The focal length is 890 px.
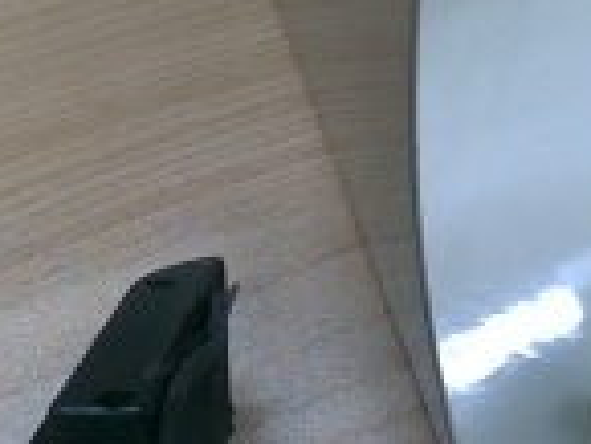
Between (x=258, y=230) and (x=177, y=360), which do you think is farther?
(x=258, y=230)

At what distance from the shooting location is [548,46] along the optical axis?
145mm

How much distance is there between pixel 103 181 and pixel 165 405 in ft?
0.209

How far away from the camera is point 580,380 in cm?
11.1

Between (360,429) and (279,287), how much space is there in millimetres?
23

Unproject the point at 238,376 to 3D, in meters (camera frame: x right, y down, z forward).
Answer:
(-0.007, 0.020, 0.113)

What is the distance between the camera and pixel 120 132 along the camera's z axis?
136mm

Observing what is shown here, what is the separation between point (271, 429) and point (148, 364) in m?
0.037

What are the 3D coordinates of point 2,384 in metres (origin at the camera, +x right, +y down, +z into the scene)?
(-0.037, 0.021, 0.113)

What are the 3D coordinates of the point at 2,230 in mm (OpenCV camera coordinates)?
(-41, 1, 126)

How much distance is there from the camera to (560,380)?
111 mm

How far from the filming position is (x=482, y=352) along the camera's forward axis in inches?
4.47

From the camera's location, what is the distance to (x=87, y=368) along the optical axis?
75mm

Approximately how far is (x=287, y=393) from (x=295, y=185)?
0.033 meters

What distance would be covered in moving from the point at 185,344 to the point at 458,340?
0.149 feet

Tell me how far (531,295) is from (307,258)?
0.102 ft

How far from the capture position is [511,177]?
0.130 meters

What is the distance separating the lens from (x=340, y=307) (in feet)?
0.387

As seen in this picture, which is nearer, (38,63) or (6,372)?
(6,372)

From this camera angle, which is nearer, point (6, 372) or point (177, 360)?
point (177, 360)

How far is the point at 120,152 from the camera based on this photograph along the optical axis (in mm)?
134

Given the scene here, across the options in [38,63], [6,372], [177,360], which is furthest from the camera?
[38,63]

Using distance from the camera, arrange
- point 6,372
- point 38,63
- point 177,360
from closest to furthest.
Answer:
point 177,360, point 6,372, point 38,63
